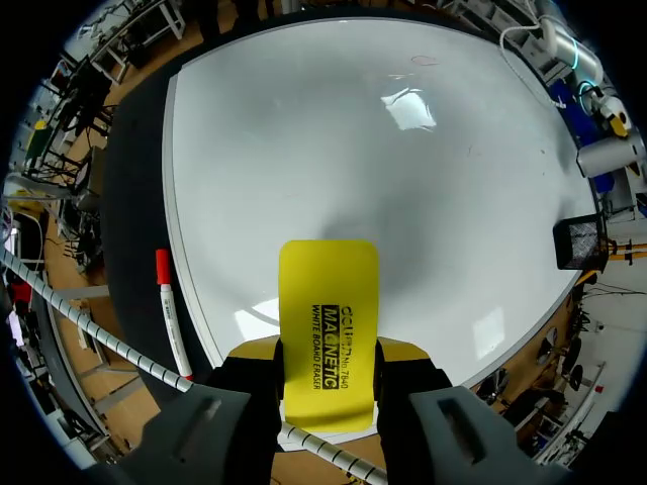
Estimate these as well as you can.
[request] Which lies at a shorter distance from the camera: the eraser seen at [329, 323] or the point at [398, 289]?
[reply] the eraser seen at [329, 323]
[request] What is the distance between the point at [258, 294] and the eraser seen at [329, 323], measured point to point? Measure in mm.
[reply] 109 millimeters
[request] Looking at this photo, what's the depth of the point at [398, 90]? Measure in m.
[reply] 0.194 meters
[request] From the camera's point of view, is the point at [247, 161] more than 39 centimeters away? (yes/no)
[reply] no
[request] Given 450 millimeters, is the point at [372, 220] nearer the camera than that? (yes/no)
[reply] yes
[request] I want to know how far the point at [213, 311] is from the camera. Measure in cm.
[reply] 17.6 centimeters
